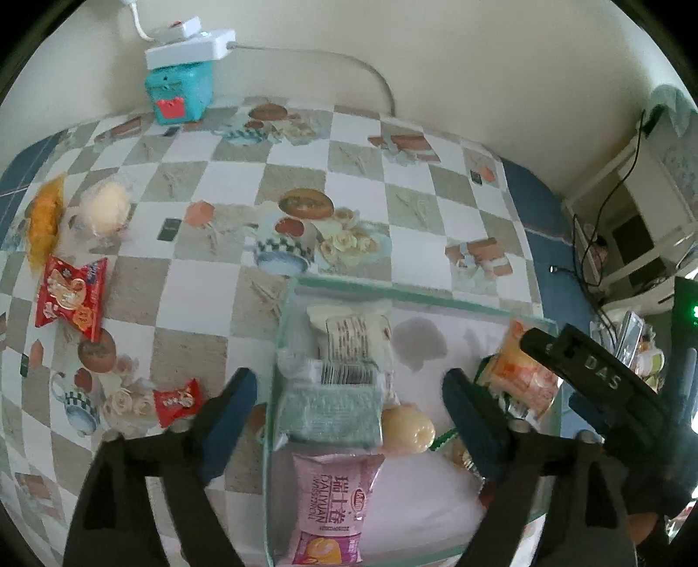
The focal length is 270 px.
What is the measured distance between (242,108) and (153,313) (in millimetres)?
297

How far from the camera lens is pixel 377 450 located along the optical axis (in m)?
0.176

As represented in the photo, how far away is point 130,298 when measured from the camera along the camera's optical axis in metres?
0.178

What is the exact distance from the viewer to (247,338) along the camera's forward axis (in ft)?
0.643

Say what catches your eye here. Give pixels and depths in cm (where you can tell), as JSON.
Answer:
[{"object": "round bun", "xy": [408, 429], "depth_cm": 16.3}, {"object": "small red packet", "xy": [176, 401], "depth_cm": 15.4}, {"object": "pink packet", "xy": [333, 508], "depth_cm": 13.3}, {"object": "teal box", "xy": [181, 93]}, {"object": "orange packet", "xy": [43, 218]}, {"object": "green snack packet", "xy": [333, 412]}]

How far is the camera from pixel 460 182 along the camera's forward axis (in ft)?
1.060

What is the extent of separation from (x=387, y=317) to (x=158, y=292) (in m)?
0.200

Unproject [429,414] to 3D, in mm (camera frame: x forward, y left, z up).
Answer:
(206, -69, -98)

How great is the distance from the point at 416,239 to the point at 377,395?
0.171 meters

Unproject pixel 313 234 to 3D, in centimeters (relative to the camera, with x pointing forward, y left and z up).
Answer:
(23.9, 3.1, 5.9)

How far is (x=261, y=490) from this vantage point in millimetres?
157

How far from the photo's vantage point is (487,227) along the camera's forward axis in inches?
11.94

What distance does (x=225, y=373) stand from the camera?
183 millimetres

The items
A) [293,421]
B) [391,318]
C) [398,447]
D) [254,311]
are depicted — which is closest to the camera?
[293,421]

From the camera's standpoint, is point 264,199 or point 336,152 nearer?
point 264,199

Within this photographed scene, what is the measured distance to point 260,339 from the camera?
0.198m

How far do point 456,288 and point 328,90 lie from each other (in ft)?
1.076

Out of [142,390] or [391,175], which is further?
[391,175]
